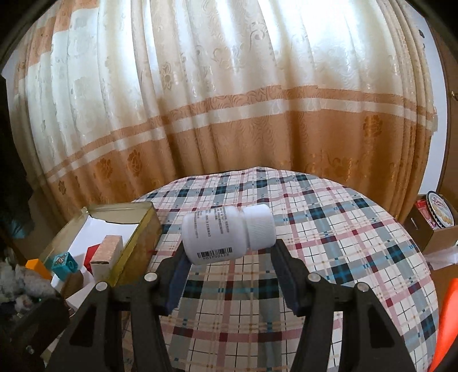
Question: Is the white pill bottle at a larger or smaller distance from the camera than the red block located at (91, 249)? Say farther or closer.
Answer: closer

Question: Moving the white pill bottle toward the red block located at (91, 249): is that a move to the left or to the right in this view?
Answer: left

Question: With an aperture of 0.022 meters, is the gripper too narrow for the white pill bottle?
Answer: yes

